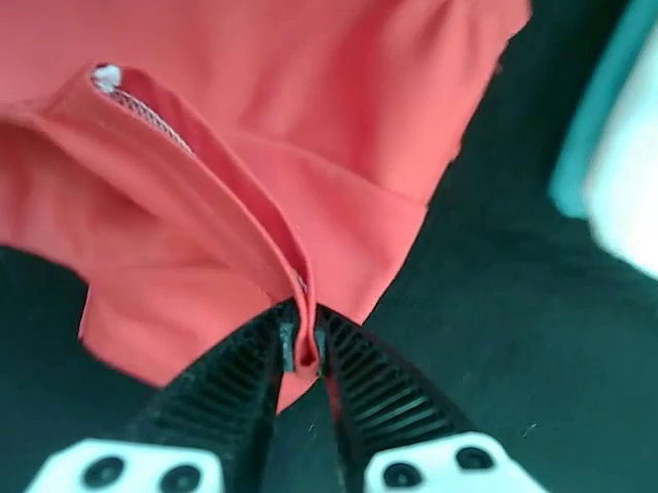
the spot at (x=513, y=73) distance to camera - 19.5 centimetres
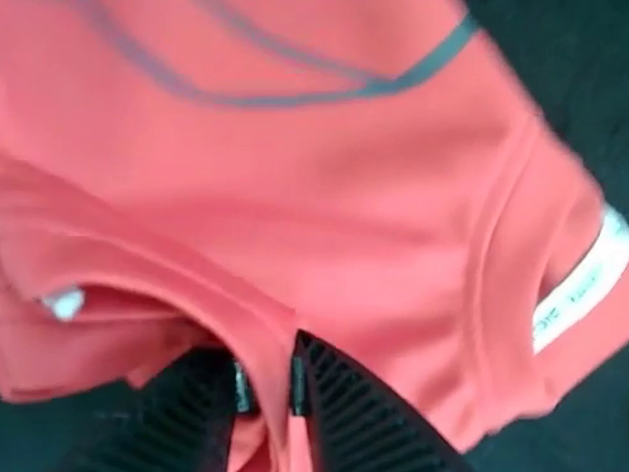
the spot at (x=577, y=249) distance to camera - 16.4 centimetres
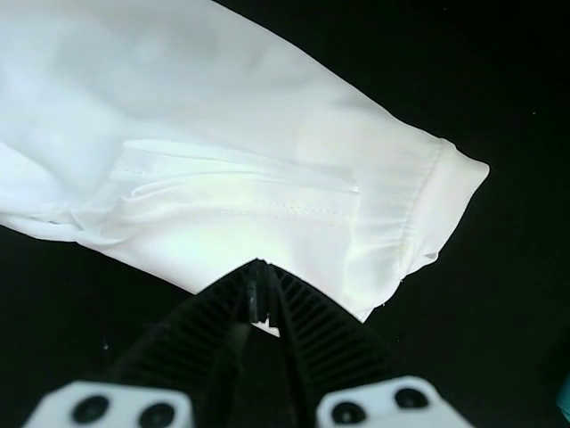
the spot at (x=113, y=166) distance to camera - 18.7 centimetres
